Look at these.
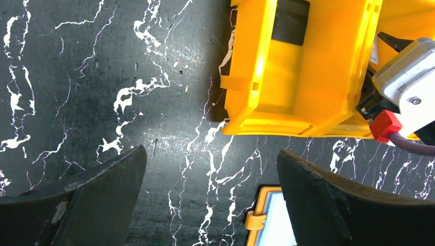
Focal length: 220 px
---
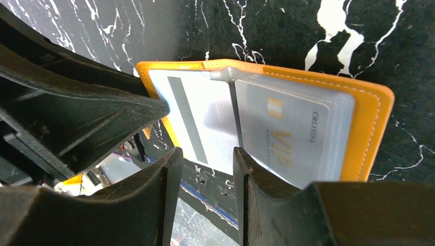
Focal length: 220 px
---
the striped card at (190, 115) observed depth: 17.0 centimetres.
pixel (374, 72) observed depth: 9.1 centimetres.
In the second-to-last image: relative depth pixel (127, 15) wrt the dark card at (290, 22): -5.9 centimetres.
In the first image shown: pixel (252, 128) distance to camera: 24.4 centimetres.
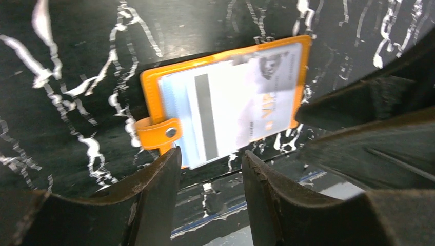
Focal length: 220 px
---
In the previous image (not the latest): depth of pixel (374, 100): 8.8 centimetres.
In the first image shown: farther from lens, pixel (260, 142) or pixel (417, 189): Pixel (417, 189).
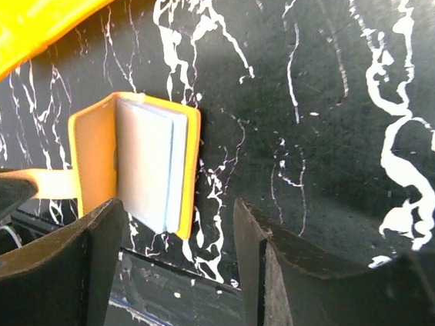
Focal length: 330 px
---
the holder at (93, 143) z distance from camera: 23.4 centimetres.
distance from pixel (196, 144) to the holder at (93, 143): 7.3 centimetres.
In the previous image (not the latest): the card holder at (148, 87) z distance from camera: 16.1 centimetres.
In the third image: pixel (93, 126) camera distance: 16.6 centimetres.
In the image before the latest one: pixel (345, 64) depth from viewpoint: 25.8 centimetres.
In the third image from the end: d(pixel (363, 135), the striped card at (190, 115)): 11.3 centimetres.
